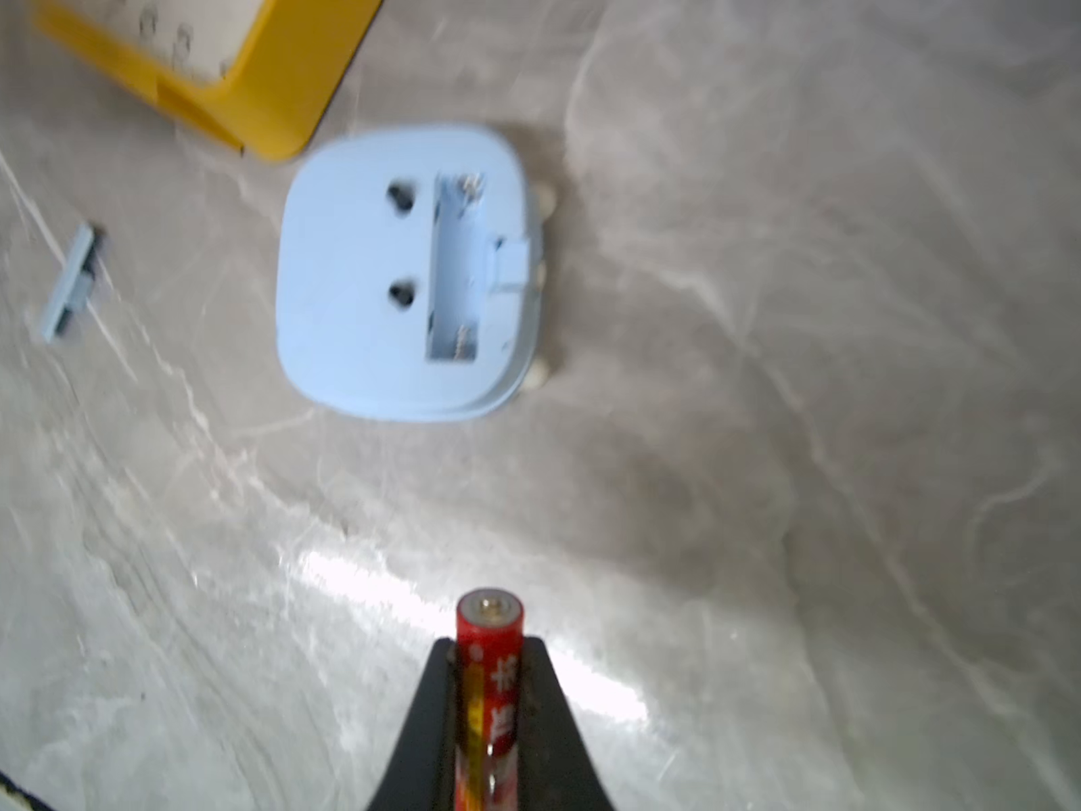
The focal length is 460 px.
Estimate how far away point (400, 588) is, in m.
0.185
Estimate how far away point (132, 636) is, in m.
0.216
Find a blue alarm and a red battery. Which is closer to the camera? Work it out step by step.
Blue alarm: at (357, 282), depth ≈ 15.3 cm
Red battery: at (490, 626), depth ≈ 8.4 cm
Comparison: 8.4 < 15.3
Closer: red battery
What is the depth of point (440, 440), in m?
0.184
